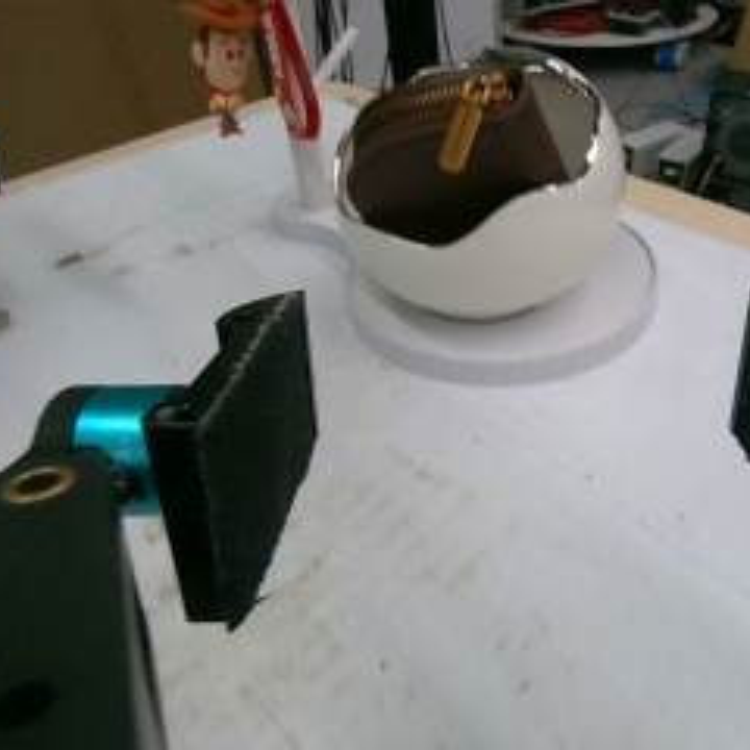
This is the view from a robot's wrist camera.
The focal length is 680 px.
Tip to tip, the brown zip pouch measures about 3.5in.
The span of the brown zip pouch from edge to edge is 2.2in.
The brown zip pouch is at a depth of 9.7in.
